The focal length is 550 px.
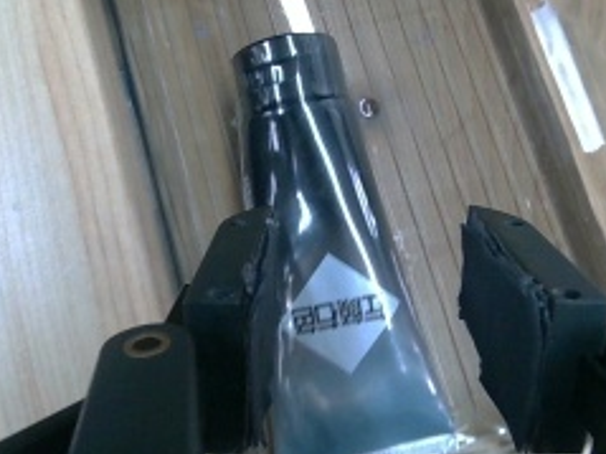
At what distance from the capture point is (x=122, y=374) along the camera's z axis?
6.4cm

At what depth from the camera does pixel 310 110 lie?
0.577ft

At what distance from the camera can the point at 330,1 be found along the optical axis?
22.2 cm

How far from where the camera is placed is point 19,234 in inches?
7.94

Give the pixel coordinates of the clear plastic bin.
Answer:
[599, 171]

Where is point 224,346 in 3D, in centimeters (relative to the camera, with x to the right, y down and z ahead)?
(-1.0, 1.6, 7.4)

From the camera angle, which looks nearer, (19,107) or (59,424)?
(59,424)

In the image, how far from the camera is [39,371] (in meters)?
0.19

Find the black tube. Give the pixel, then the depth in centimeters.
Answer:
[325, 259], 17.4 centimeters

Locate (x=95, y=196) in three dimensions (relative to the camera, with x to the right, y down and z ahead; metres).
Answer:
(-0.076, -0.011, 0.205)

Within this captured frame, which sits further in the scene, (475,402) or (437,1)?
(437,1)

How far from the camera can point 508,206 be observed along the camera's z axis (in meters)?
0.21

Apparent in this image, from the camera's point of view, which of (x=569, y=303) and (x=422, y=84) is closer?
(x=569, y=303)

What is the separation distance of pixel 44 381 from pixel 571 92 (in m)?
0.22

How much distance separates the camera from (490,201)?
21.0 cm

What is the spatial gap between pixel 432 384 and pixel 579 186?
0.10m

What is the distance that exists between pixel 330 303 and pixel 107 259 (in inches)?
3.33

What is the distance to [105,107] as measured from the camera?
0.21m

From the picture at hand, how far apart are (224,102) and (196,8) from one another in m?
0.04
